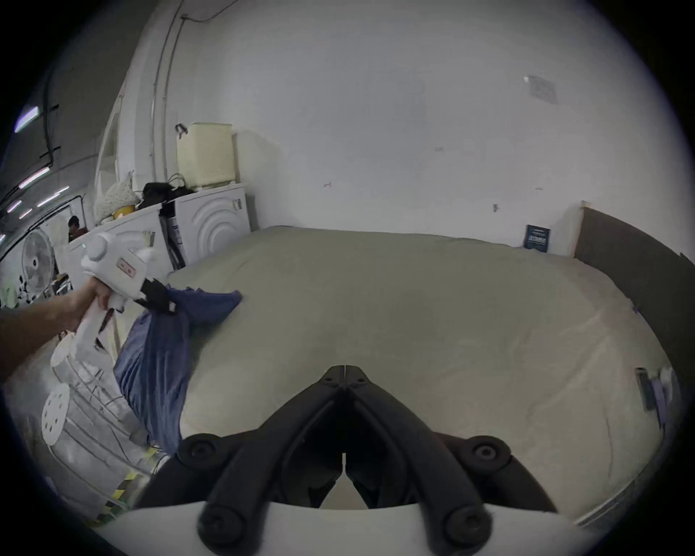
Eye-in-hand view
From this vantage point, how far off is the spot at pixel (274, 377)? Somewhere near 0.305 meters.
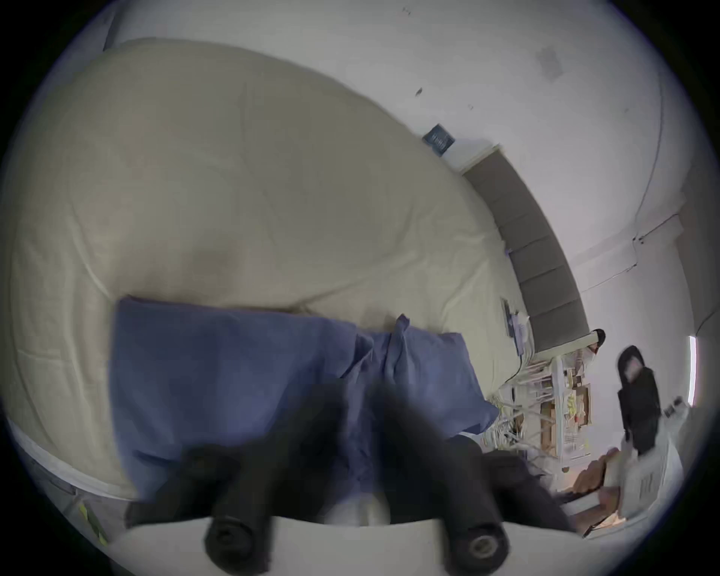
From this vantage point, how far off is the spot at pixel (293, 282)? Somewhere near 0.200 meters.
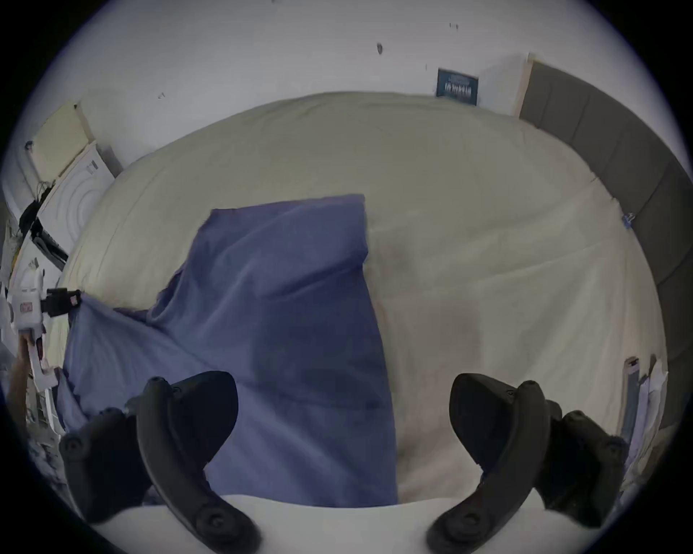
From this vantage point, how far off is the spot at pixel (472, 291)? Somewhere near 0.136 meters.
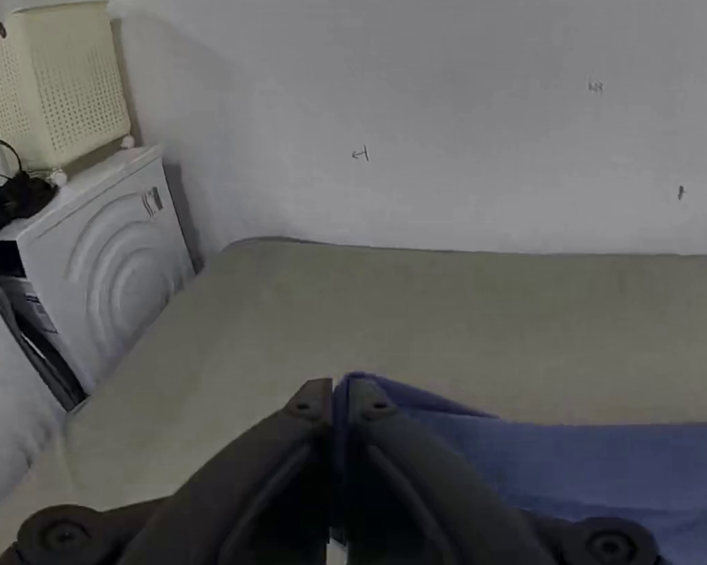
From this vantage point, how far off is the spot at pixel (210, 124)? Somewhere near 1.079 meters.
